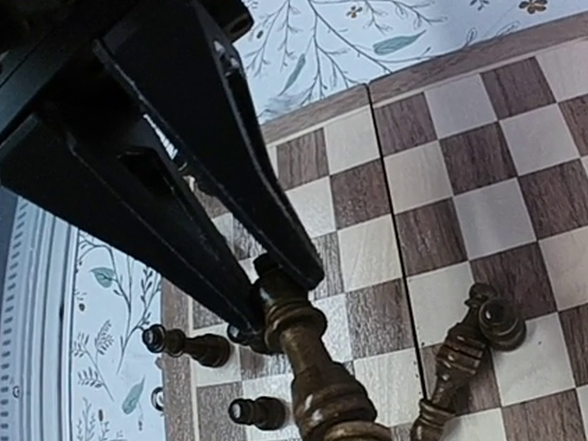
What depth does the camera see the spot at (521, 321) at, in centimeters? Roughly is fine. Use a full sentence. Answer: From where the picture was taken, the spot at (521, 321) is about 14 cm away.
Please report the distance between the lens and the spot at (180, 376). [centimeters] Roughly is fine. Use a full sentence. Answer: Measured from the camera, the spot at (180, 376) is 24 cm away.
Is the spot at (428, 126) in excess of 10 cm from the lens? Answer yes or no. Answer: yes
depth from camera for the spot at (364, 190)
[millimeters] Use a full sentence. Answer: Looking through the camera, the spot at (364, 190) is about 223 mm away.
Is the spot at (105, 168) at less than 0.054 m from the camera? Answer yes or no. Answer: no
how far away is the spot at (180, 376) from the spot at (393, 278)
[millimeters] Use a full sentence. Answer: In the real scene, the spot at (393, 278) and the spot at (180, 376) are separated by 126 mm, point to point.
